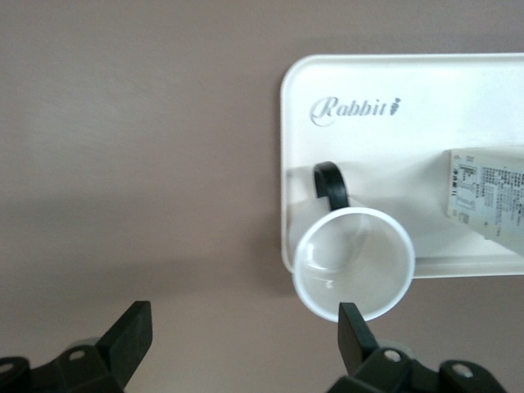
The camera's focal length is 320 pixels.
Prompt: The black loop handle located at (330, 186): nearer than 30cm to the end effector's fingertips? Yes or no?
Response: Yes.

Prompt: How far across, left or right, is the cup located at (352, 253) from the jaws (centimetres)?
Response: 10.2cm to the right, more or less.

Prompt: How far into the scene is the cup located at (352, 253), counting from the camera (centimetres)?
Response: Around 33.1cm.

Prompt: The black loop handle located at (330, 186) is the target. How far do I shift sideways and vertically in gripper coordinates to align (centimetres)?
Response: You'd move 6.2cm to the right and 6.5cm up.

